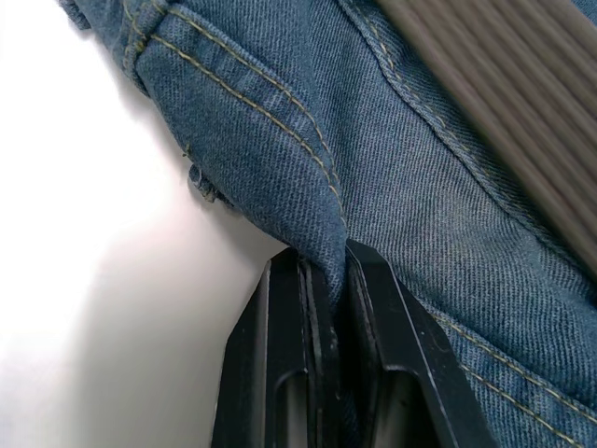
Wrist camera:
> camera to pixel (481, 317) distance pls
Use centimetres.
Pixel (481, 317) sits about 8.8cm away.
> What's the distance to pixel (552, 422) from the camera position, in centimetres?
It's about 8.1cm away.
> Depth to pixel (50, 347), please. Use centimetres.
The camera is 9.3cm from pixel (50, 347).
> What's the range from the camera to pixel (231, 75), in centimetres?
I'd say 8.2cm.
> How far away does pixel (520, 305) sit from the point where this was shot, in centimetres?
Pixel (520, 305) sits about 8.9cm away.
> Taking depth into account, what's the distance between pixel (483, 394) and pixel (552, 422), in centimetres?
Straight line: 1.5cm.
